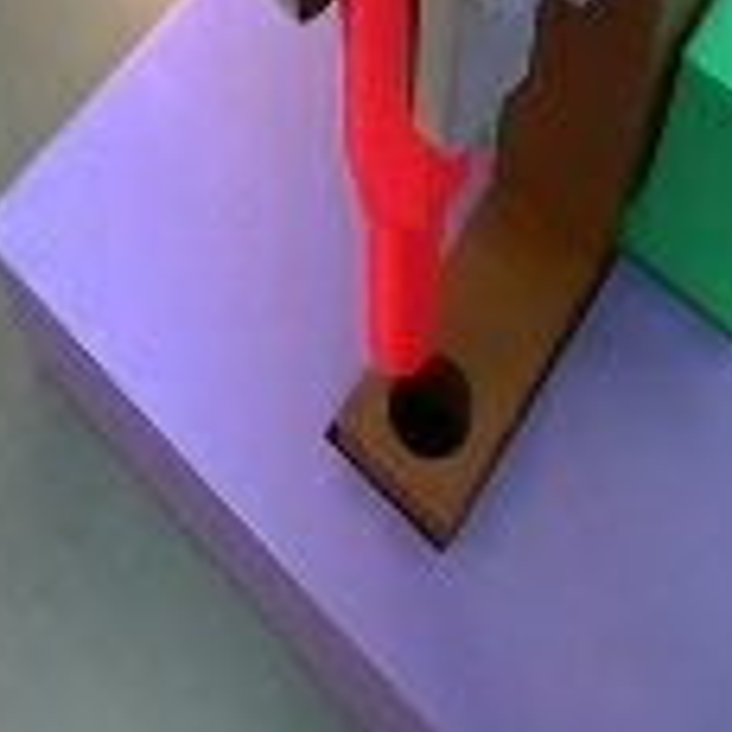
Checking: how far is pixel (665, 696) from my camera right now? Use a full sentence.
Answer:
Pixel (665, 696) is at a depth of 20.8 centimetres.
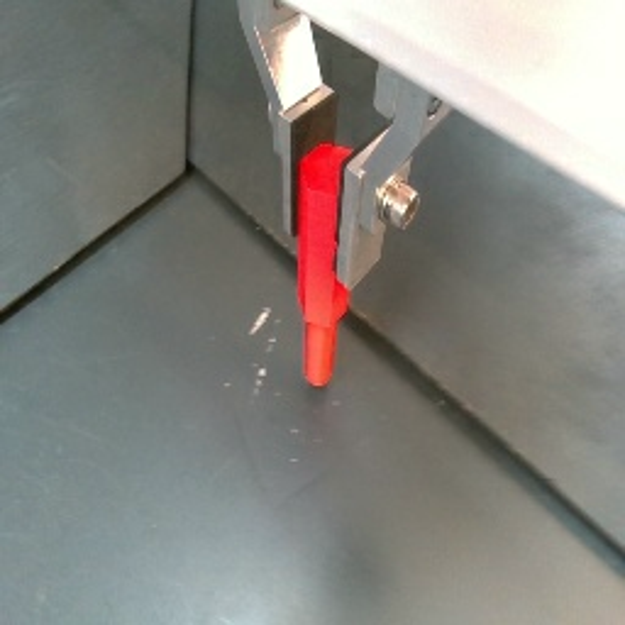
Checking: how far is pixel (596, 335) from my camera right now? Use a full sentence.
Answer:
Pixel (596, 335) is at a depth of 17.2 centimetres.
